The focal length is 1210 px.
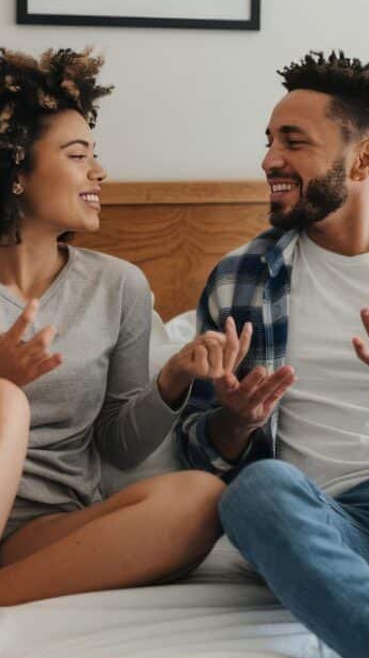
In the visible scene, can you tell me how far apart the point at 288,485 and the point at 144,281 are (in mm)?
552

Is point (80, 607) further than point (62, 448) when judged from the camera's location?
No

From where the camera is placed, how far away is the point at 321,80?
2042 millimetres

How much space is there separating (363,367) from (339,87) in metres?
0.50

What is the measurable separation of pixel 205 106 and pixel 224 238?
11.1 inches

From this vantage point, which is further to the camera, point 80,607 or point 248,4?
point 248,4

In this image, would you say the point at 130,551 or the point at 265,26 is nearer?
the point at 130,551

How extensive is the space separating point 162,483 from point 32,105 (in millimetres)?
640

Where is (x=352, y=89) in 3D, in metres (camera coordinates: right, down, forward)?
(0.29, -0.41, 2.05)

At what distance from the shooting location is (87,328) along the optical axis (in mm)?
1837

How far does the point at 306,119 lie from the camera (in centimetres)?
201

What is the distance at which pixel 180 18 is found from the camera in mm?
2455

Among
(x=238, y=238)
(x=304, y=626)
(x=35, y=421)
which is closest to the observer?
(x=304, y=626)

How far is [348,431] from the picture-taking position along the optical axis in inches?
71.8

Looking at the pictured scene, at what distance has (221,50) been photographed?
98.3 inches

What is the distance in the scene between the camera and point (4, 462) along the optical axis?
142 centimetres

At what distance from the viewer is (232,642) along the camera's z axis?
4.65 ft

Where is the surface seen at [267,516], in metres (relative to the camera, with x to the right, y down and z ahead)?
(0.10, 0.22, 1.46)

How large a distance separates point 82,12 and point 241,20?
1.12ft

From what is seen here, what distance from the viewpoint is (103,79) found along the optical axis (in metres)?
2.42

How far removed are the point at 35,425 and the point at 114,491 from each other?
0.20 m

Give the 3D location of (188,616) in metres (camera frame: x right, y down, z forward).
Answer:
(0.00, 0.36, 1.51)

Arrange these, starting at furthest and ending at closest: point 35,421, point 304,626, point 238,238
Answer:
point 238,238 → point 35,421 → point 304,626
